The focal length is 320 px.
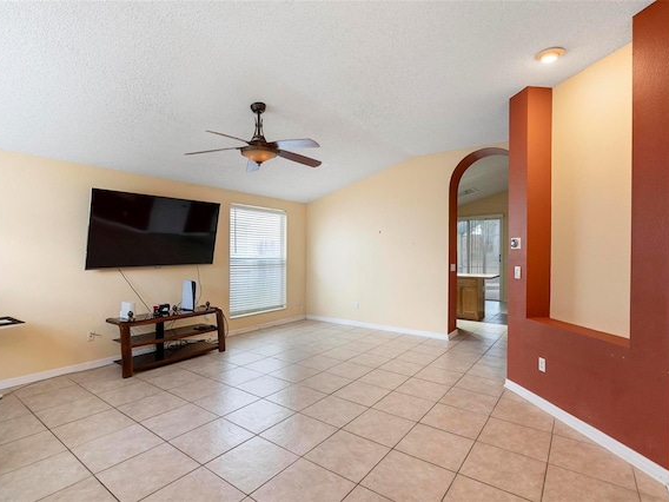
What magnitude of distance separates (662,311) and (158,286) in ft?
17.3

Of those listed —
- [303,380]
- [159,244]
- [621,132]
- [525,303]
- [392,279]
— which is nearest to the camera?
[621,132]

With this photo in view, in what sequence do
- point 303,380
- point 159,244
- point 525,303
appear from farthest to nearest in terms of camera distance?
point 159,244 → point 303,380 → point 525,303

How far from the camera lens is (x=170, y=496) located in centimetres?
186

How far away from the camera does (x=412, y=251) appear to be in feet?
17.8

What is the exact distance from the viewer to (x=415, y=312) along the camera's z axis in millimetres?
5407

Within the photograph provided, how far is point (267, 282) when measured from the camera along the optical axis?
6.31m

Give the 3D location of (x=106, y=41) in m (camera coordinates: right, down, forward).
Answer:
(-1.58, -1.45, 2.29)

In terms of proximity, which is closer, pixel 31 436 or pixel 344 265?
pixel 31 436

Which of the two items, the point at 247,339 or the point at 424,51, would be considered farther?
the point at 247,339

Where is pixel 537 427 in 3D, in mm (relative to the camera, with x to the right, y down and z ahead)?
(1613, 1397, 2537)

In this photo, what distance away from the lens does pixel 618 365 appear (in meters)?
2.20

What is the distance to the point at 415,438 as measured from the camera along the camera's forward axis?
2408mm

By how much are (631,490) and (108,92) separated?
465cm

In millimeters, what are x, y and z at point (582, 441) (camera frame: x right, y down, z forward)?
(1817, 1393, 2335)

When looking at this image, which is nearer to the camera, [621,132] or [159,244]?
[621,132]

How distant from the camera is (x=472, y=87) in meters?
3.08

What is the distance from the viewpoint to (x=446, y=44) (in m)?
2.47

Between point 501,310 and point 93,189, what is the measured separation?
8.11 m

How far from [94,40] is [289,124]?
1.81 meters

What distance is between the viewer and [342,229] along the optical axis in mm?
6393

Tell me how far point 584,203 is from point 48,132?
5069mm

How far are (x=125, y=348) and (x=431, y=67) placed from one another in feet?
14.1
